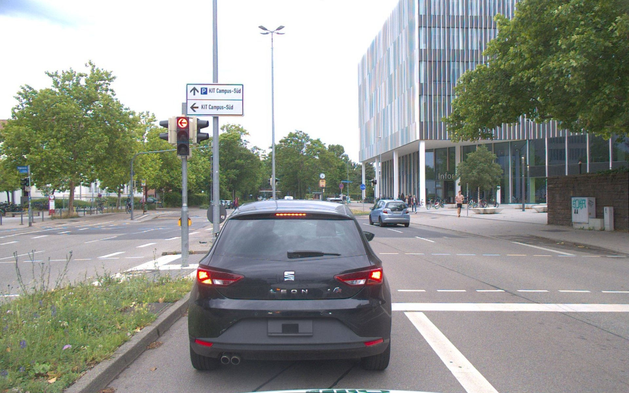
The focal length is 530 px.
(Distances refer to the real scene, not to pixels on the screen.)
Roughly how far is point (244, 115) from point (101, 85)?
35.5 metres

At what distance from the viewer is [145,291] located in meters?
7.65

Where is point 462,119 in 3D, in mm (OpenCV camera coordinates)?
(6724, -3352, 24988)

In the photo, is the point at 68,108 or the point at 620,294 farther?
the point at 68,108

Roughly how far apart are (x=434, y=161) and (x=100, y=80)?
1960 inches

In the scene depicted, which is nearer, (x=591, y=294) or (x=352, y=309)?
(x=352, y=309)

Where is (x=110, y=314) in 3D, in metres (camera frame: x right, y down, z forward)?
(-2.28, 1.27, 5.79)

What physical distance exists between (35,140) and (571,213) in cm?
3728

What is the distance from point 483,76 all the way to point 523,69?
2.48 meters

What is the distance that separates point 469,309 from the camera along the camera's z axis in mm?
7158

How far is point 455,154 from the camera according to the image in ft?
245

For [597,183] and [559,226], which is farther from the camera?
[559,226]

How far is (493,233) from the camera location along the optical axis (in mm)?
22841

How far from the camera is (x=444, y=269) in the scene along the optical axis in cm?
1135

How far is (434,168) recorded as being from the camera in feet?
260

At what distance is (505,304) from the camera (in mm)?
7503

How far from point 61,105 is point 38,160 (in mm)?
4686

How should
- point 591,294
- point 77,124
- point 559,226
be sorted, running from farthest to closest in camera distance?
point 77,124, point 559,226, point 591,294

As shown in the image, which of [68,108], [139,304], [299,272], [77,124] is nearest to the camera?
[299,272]

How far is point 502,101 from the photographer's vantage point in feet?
67.4

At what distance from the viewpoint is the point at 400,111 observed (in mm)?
74076

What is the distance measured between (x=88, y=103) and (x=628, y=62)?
40221mm

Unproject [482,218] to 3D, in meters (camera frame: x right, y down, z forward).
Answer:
(10.51, 1.55, 34.22)
